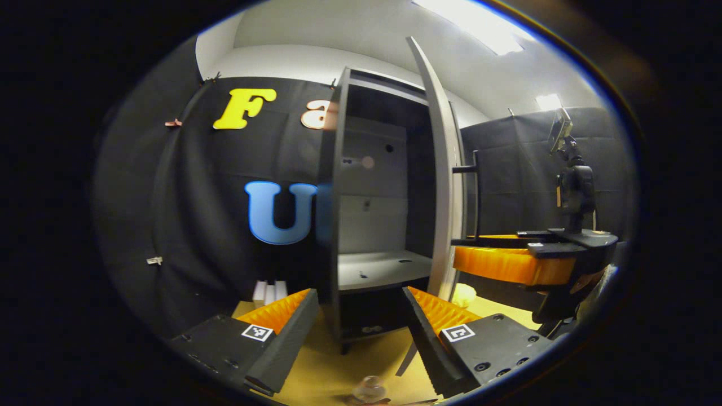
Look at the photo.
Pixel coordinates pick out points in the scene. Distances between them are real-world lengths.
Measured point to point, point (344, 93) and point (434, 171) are 42.1 cm apart.
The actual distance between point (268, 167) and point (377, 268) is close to 64.1 cm.
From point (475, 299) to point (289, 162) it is 122.3 cm.
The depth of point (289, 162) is 75.7 cm.
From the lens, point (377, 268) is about 49.6 cm away.
